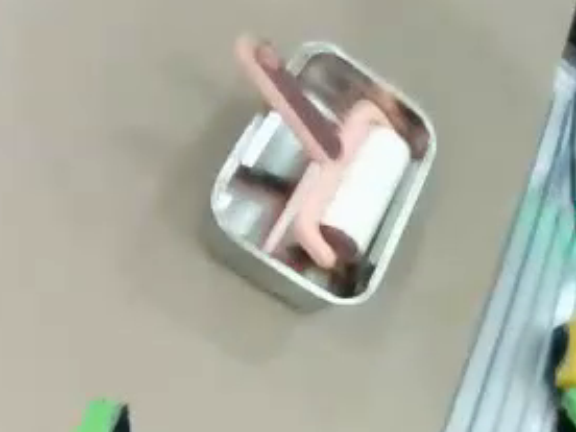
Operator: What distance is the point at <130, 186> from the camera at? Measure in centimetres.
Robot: 51.3 cm
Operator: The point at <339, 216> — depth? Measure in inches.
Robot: 20.6 in
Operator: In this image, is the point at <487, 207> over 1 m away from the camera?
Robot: no
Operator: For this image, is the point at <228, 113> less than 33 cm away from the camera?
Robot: no
